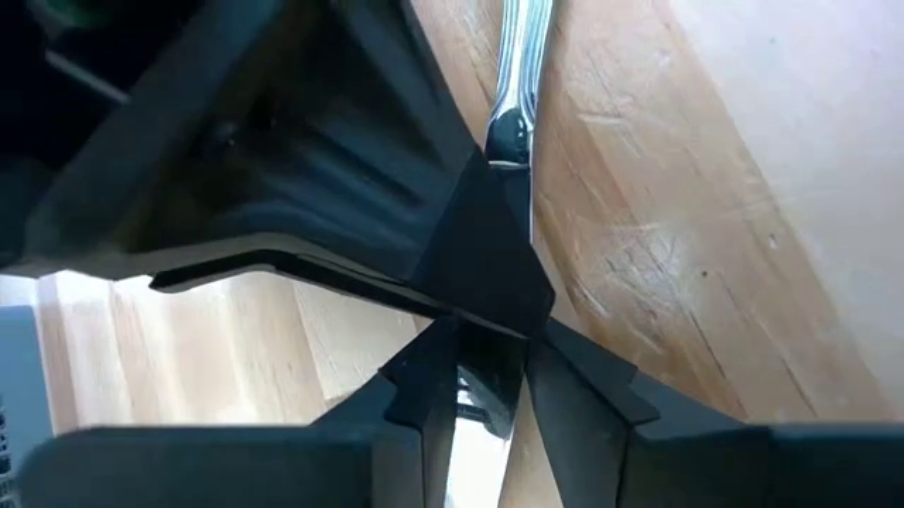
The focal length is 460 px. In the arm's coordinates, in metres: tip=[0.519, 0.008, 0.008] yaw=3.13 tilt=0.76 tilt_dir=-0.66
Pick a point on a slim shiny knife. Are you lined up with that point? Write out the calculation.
Slim shiny knife: pixel (490, 371)
Spot straight below the gripper: (497, 338)
Offset right in the picture ≈ 0.003 m
Offset up in the picture ≈ -0.007 m
Picture right, in the arm's axes = (cos(yaw), sin(yaw)) = (cos(3.13), sin(3.13)) = (-1.000, 0.012)
Picture up, in the arm's axes = (-sin(yaw), cos(yaw)) = (-0.012, -1.000)
Move = offset right × picture right + offset up × picture up = 0.003 × (-1.000, 0.012) + (-0.007) × (-0.012, -1.000) = (-0.003, 0.007) m
Goal = tip + move = (0.519, 0.008) + (-0.003, 0.007) = (0.516, 0.015) m
Distance to move = √((-0.003)² + 0.007²) = 0.008 m
Lined up (within 0.02 m)? 0.008 < 0.02, so yes
